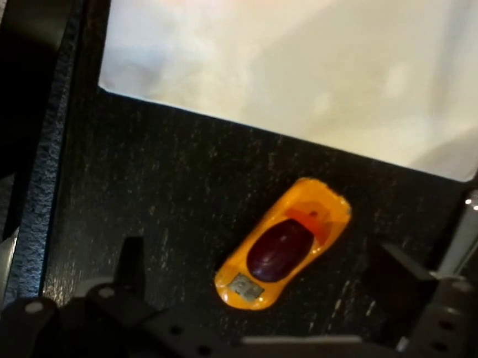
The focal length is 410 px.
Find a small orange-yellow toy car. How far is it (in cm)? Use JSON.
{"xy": [300, 227], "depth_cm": 17.1}
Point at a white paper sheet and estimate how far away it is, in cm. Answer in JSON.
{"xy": [377, 78], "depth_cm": 16.6}
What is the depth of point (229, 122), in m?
0.18
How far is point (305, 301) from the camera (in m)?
0.20
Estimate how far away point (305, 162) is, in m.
0.18
